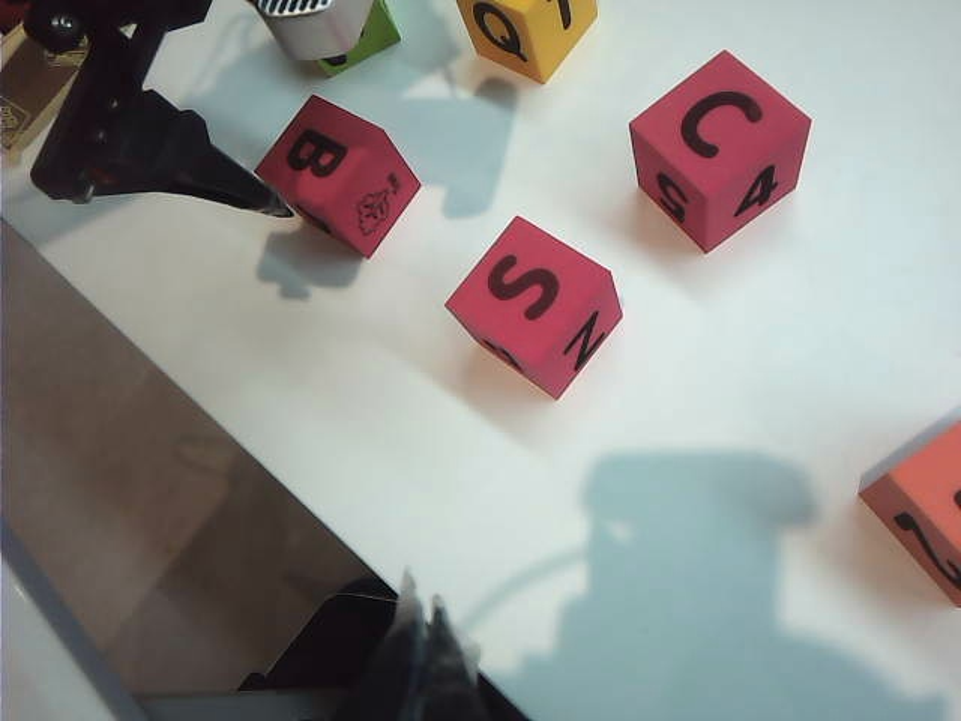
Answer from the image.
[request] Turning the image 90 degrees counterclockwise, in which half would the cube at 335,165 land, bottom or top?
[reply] bottom
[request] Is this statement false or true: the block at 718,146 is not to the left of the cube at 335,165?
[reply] true
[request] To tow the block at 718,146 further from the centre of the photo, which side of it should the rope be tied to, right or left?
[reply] right
